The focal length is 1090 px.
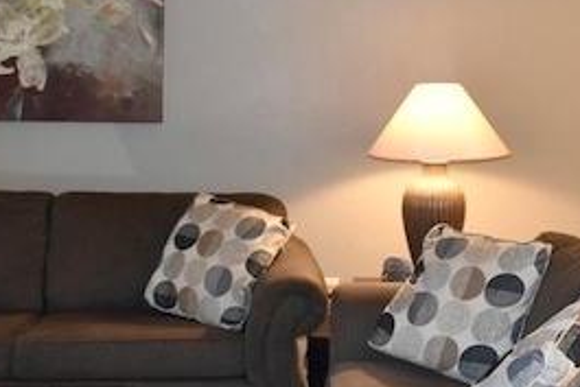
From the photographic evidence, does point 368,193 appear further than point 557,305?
Yes

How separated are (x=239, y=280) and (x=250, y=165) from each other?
896mm

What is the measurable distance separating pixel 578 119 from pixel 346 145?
1.04 meters

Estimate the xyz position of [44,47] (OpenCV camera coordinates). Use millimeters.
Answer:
(-1028, -625, 4745)

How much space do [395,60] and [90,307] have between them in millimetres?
1623

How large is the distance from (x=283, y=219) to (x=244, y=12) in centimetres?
99

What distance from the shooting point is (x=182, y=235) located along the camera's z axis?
13.9 ft

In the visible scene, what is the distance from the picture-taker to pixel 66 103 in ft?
15.6

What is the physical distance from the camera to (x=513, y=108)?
4743mm

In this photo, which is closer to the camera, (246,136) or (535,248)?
(535,248)

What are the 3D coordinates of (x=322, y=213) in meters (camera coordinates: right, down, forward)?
(0.15, 0.08, 4.80)

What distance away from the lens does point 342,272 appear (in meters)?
4.81

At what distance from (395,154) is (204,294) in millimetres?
904

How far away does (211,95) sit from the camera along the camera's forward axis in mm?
4763

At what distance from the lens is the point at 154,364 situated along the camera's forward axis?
3905 mm

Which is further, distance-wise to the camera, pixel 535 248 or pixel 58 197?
pixel 58 197

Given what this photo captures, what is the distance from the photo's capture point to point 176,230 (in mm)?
4294

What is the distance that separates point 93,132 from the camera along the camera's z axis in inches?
189

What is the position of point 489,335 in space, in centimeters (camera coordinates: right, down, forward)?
(59, 42, 322)

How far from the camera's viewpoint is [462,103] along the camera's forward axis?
168 inches

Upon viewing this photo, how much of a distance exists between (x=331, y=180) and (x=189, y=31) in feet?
2.91
